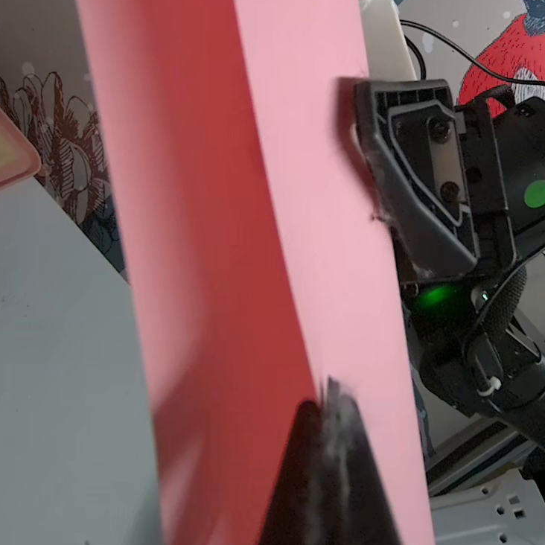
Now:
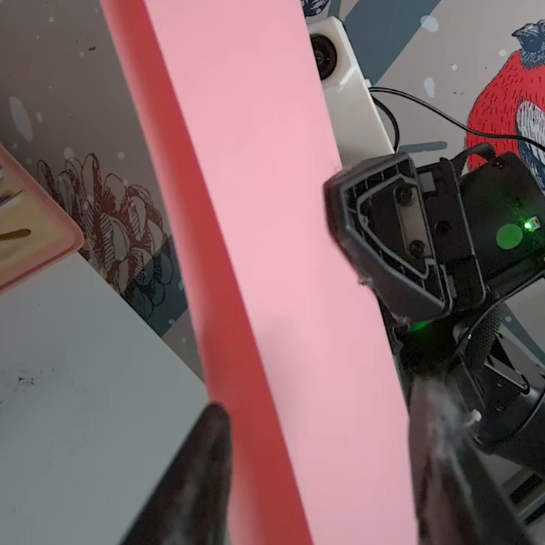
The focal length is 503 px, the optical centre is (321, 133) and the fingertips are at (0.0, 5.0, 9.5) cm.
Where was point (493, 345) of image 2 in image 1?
[512, 310]
